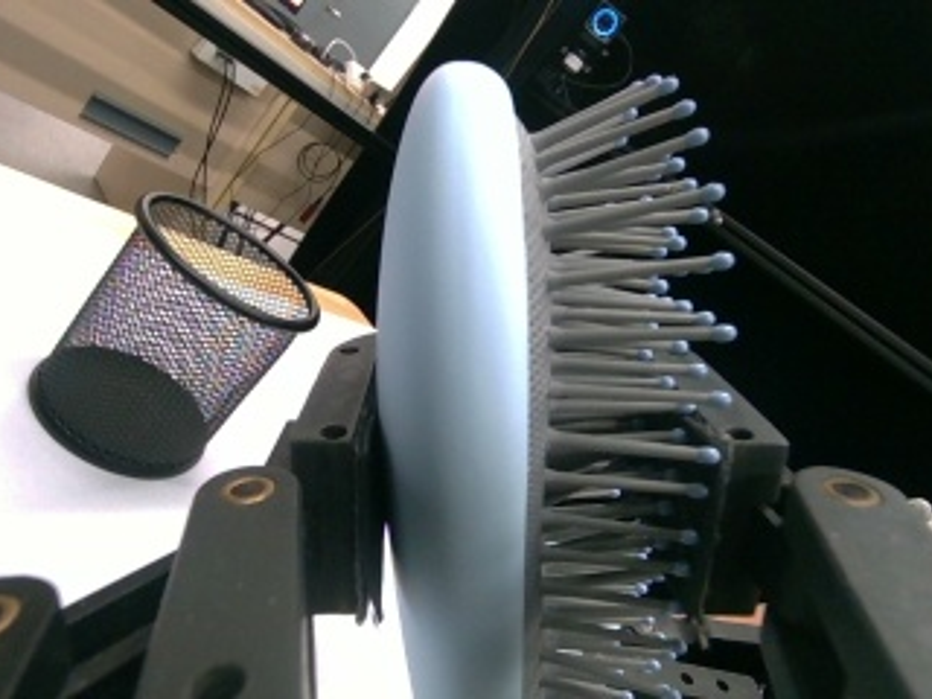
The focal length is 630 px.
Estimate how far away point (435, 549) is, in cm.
7.7
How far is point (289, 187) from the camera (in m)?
1.728
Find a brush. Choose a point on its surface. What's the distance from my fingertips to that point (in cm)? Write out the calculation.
Where the fingertips would meet: pixel (495, 391), depth ≈ 11.4 cm
Brush: pixel (537, 359), depth ≈ 8.3 cm
Forward = object depth - fingertip depth = 8.3 - 11.4 = -3.1 cm
Right of the fingertips ≈ 0.3 cm
Down from the fingertips ≈ -0.6 cm
Distance = √(forward² + right² + down²) = √((-3.1)² + 0.3² + (-0.6)²) = 3.2 cm
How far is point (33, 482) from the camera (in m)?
0.237
